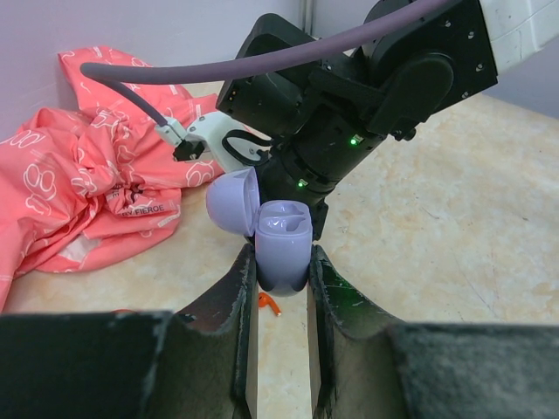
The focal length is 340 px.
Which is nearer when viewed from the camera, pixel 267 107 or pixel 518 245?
pixel 267 107

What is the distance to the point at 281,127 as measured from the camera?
23.1 centimetres

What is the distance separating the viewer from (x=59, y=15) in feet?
1.52

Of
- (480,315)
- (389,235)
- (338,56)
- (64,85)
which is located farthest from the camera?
(64,85)

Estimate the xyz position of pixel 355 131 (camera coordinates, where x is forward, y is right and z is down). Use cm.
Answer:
(23.0, 4.8, -5.3)

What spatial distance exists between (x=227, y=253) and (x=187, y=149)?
6.35 inches

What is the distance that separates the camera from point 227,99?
8.57 inches

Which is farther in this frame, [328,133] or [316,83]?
[328,133]

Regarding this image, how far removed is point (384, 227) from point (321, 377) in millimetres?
369

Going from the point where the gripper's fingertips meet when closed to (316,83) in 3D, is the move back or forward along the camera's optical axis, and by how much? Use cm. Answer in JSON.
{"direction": "forward", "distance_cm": 5.8}

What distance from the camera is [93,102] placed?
0.47 meters

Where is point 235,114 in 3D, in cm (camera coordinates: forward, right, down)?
(22.8, -3.2, -6.4)

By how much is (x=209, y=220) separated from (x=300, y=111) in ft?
0.85

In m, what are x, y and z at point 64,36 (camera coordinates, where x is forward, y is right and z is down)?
(0.481, -0.314, -0.248)

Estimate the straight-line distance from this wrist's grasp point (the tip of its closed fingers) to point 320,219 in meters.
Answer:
0.18

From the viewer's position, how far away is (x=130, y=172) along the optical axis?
43.1cm

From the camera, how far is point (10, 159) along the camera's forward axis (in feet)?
1.22

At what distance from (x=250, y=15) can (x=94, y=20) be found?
337 millimetres

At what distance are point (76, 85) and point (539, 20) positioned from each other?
1.717ft

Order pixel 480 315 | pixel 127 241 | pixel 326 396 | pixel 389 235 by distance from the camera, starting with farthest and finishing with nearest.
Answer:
pixel 389 235 → pixel 127 241 → pixel 480 315 → pixel 326 396

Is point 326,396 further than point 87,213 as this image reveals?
No

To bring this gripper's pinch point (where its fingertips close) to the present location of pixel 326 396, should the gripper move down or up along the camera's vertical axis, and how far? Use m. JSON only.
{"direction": "down", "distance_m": 0.028}

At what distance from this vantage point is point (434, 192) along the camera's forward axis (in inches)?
18.97

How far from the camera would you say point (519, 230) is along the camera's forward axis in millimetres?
439

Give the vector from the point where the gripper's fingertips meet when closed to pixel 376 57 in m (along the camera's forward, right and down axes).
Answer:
(0.044, 0.052, -0.106)

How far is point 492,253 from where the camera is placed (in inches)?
16.37

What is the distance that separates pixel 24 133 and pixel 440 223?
523mm
